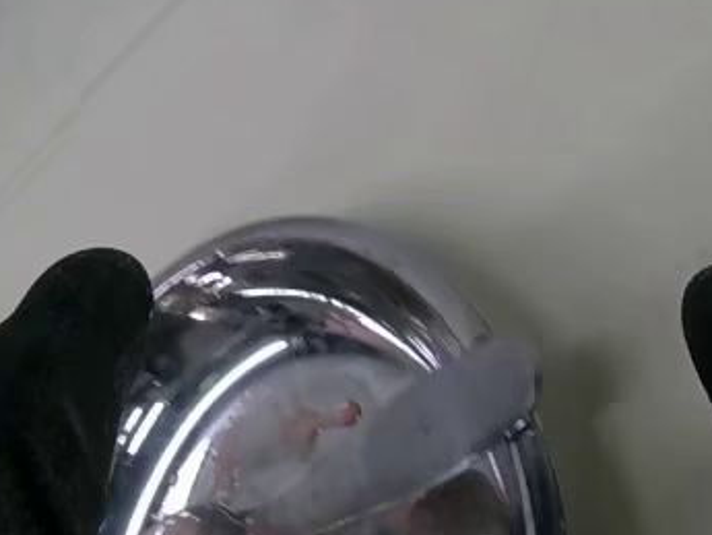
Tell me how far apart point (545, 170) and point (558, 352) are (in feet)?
0.117

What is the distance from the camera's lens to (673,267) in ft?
0.431

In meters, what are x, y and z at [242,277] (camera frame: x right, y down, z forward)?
(-0.024, 0.002, 0.174)

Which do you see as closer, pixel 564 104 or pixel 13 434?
pixel 13 434

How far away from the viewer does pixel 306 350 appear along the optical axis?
0.549 ft

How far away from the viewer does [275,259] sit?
0.544ft

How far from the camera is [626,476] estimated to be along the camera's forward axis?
0.421ft

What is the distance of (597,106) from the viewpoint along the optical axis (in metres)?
0.153

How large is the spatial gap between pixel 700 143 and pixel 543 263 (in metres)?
0.034

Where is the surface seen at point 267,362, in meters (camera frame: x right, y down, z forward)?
(-0.019, 0.020, 0.175)

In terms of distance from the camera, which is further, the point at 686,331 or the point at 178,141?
the point at 178,141

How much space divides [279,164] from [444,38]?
0.055 metres

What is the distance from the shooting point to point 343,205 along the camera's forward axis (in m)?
0.195

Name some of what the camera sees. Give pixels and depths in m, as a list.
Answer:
- silver spoon (366, 455): 0.140 m

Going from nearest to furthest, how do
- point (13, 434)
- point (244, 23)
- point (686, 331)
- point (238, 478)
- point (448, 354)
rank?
point (13, 434)
point (686, 331)
point (448, 354)
point (238, 478)
point (244, 23)

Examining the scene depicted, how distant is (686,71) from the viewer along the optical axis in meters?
0.143

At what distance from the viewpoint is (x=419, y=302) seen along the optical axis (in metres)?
0.138

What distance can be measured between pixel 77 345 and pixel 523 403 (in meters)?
0.060
